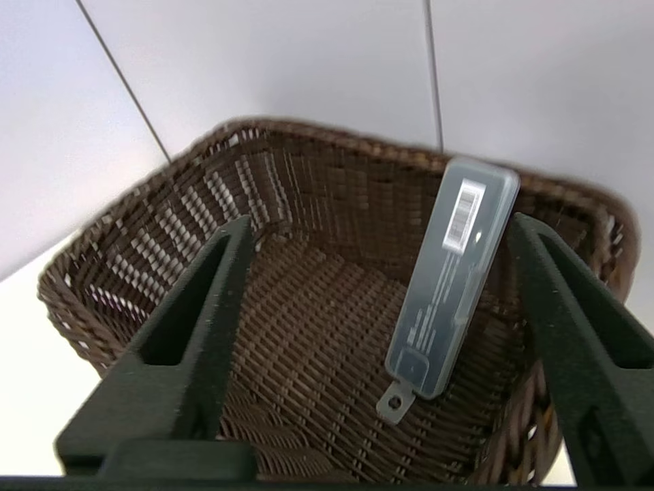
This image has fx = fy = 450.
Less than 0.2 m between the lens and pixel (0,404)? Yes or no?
No.
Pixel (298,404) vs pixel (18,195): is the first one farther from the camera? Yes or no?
No.
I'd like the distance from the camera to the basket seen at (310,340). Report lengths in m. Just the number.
0.322
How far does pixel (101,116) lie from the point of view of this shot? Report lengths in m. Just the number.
0.504
